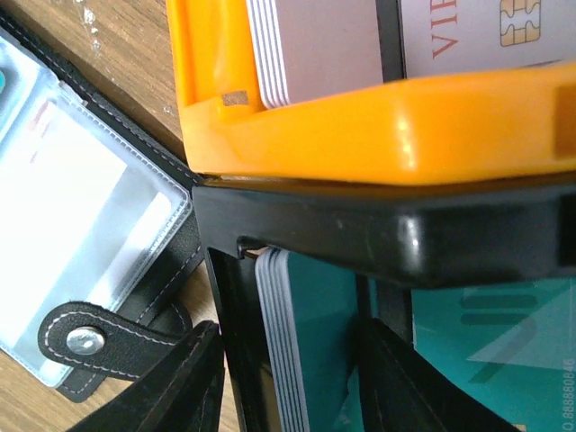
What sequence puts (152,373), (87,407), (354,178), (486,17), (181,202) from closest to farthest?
(354,178) < (152,373) < (486,17) < (181,202) < (87,407)

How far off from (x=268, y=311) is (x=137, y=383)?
26 mm

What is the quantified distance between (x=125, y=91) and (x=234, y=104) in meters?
0.067

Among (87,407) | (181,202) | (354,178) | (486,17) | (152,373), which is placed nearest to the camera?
(354,178)

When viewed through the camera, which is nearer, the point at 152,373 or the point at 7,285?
the point at 152,373

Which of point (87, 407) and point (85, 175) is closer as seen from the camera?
point (85, 175)

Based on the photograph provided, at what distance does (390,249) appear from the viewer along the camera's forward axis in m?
0.037

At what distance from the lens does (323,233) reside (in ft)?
0.148

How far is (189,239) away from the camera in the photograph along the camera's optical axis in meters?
0.116

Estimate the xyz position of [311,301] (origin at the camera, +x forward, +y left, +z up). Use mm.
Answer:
(65, -4, -15)

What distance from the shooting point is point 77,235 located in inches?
4.50

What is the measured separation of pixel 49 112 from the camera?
107 mm

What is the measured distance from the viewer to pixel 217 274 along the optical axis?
82mm

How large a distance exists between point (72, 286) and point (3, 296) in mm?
28

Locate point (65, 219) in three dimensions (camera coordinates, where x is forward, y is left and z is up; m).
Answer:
(0.114, 0.073, -0.001)

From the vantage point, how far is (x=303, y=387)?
6.8cm

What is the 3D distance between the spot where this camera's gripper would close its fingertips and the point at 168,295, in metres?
0.050

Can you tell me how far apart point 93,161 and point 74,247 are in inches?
1.18

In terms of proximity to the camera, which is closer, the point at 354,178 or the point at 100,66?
the point at 354,178

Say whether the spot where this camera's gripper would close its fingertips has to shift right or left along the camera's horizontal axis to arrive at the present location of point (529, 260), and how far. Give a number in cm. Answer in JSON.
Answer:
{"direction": "right", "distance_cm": 2.3}

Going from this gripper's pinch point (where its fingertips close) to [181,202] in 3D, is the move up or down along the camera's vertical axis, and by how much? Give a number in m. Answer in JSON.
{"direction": "up", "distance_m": 0.038}

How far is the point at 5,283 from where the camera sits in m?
0.122

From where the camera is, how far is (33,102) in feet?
0.351

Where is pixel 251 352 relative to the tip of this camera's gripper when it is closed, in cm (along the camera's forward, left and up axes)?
(-1.4, 0.9, 0.2)

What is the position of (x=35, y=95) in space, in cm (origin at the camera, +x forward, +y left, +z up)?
(10.7, 7.8, 3.7)

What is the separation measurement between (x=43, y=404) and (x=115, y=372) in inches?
2.65

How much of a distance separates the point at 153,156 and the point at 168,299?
0.163 feet
